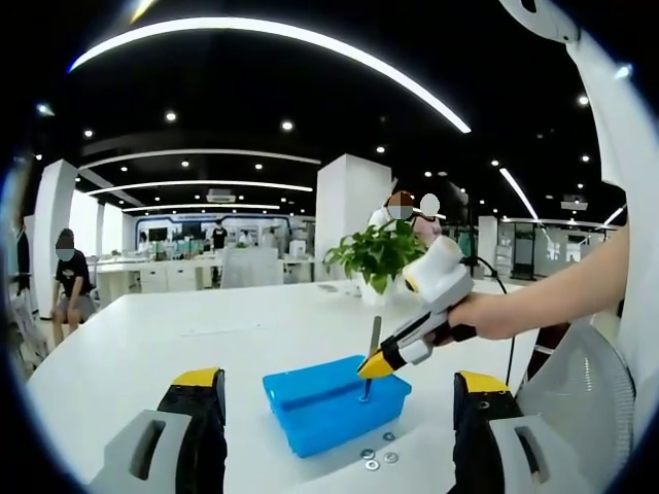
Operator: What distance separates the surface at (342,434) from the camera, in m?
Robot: 0.19
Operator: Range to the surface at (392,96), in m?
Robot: 1.83
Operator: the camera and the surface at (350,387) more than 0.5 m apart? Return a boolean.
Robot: false
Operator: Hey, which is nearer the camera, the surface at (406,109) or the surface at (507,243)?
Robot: surface at (406,109)
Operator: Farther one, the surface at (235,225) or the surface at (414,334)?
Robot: surface at (235,225)
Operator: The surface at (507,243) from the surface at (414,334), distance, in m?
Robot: 5.69
